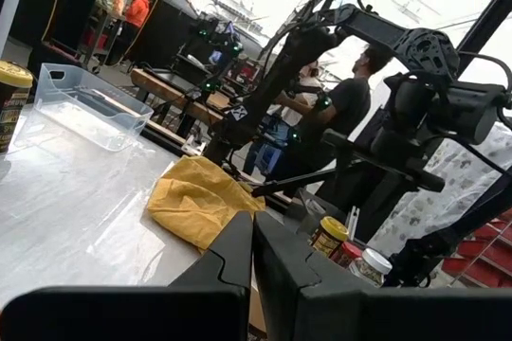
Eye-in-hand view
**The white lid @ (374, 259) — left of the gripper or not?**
No.

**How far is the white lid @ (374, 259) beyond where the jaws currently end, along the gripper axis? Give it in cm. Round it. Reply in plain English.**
30 centimeters forward.

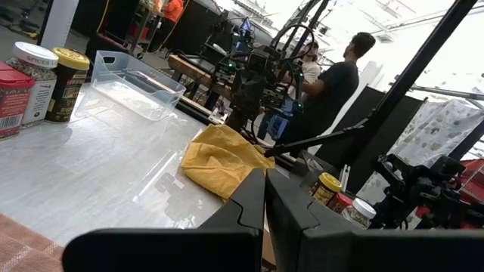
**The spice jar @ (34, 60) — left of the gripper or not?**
Yes.

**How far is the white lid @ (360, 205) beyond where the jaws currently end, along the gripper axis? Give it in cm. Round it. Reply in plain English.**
30 centimeters forward.

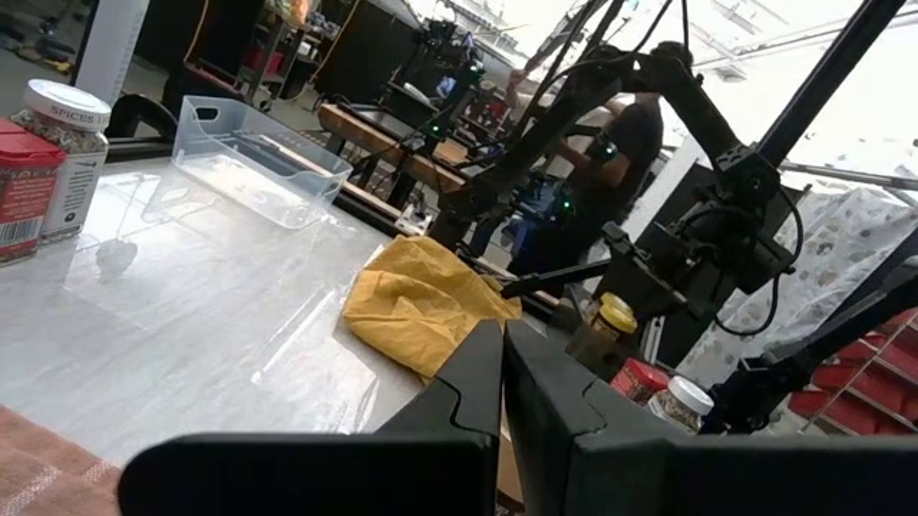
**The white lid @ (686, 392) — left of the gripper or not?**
No.

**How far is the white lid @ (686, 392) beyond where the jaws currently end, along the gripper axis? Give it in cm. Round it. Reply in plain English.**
30 centimeters forward.

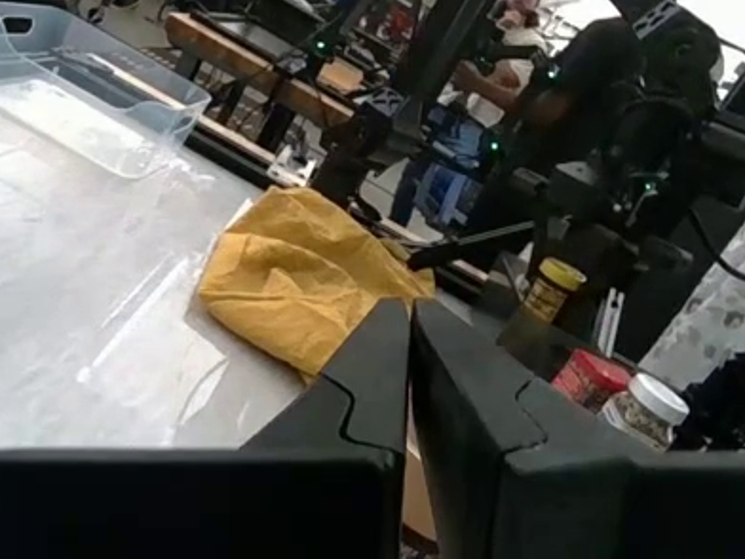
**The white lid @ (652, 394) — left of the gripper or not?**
No.

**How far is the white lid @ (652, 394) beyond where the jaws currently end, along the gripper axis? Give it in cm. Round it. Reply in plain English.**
30 centimeters forward.

